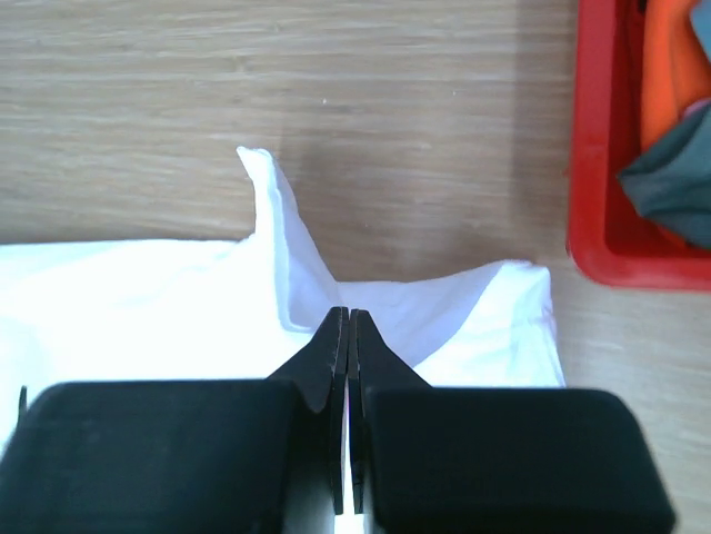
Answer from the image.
Tell me which of the surface at (530,68) and the surface at (184,139) is more distant from the lens. the surface at (184,139)
The surface at (150,150) vs the surface at (663,384), which is nearer the lens? the surface at (663,384)
Give me the depth of the surface at (254,282). (in centimeters) Round it. ~31 cm
Tell me the distance from the viewpoint to the surface at (544,184). (in centimeters) Round it. ~26 cm
the depth at the surface at (480,393), in centimeters? Round it. ~3 cm
Kindly provide the distance between the surface at (480,393) and the surface at (150,150). (in centimeters) Round it. ~36 cm
